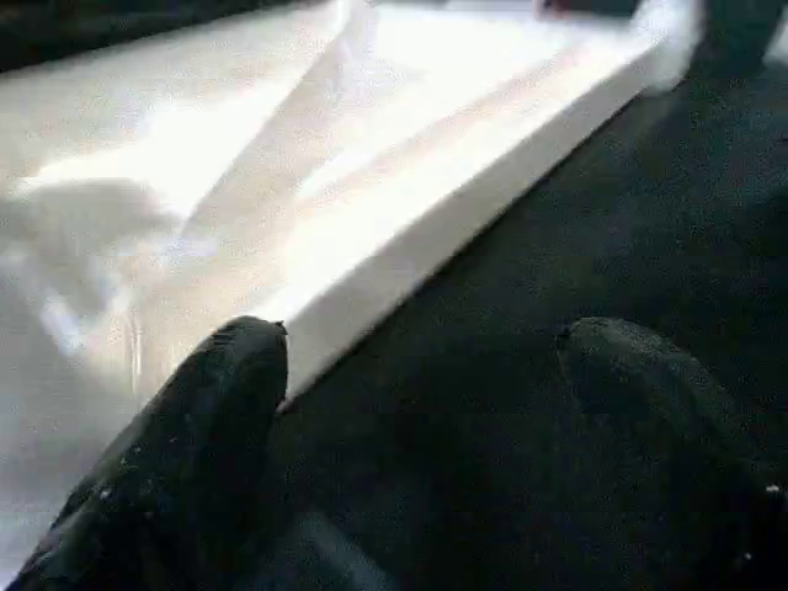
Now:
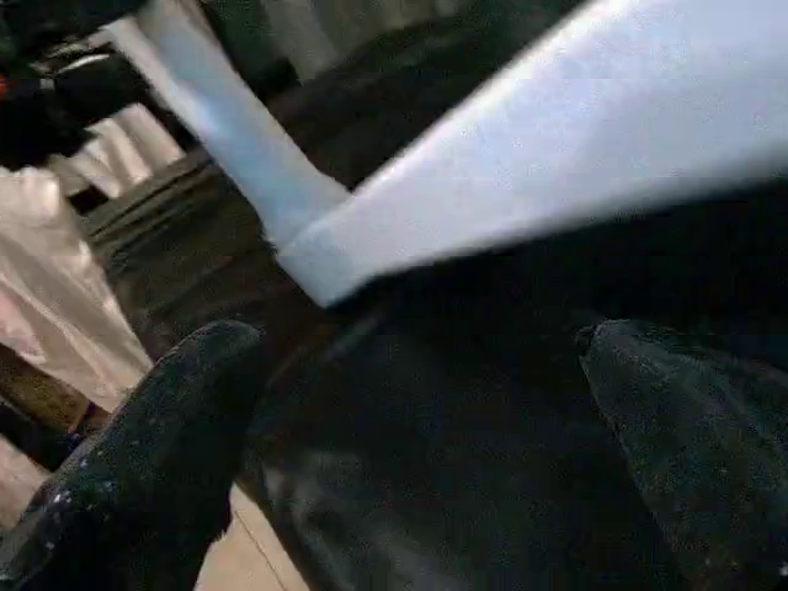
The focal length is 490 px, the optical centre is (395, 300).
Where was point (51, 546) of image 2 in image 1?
on the gripper
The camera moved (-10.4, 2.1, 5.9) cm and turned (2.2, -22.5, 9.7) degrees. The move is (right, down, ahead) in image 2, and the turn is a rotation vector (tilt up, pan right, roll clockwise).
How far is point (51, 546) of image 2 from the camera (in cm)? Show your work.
Same point in image 1: it moves with the camera, so can't triangulate
Depth by eye ≈ 5.1 cm
